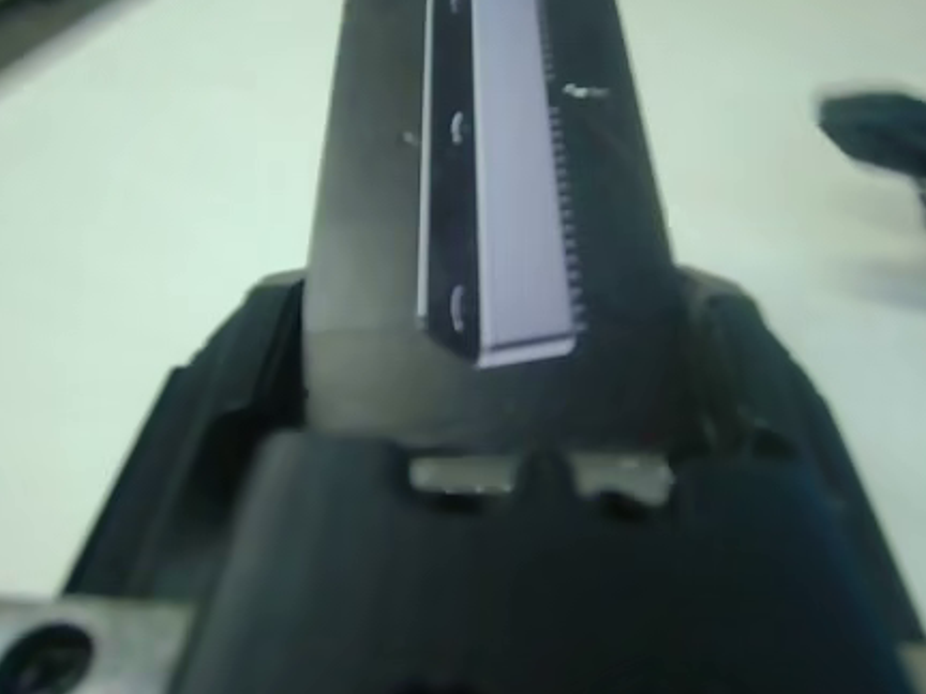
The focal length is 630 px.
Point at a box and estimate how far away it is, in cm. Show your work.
Position in the image: (496, 309)
Edges: (318, 202), (656, 197)
Size in pixels = √((656 - 318)² + (202 - 197)²) = 338 px
True size ≈ 5.5 cm
Distance = focal length · true size / size in pixels = 630 · 5.5 / 338 = 10.3 cm
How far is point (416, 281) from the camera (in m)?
0.096
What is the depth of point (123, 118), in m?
0.472
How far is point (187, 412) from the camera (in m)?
0.080
